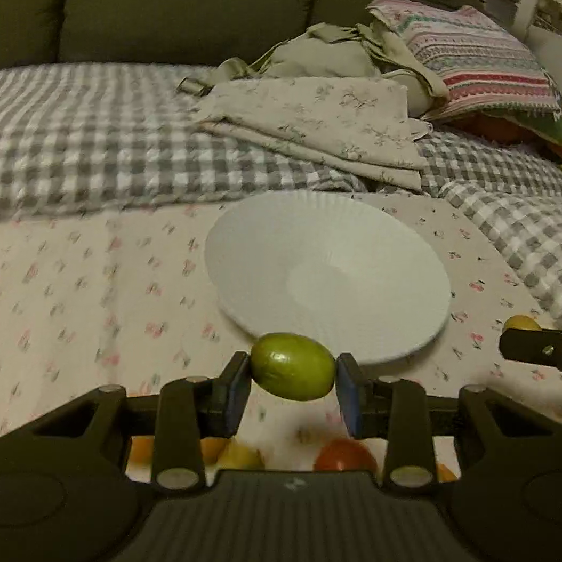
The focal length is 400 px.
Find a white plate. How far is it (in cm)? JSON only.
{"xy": [326, 241], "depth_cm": 39.3}
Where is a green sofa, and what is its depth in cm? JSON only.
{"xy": [139, 1], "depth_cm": 67.7}
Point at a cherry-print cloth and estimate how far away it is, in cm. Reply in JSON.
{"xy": [33, 294], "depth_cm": 28.9}
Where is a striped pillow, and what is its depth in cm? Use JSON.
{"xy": [470, 54], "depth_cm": 59.4}
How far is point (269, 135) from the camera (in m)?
0.469
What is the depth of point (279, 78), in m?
0.639
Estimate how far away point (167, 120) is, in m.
0.466
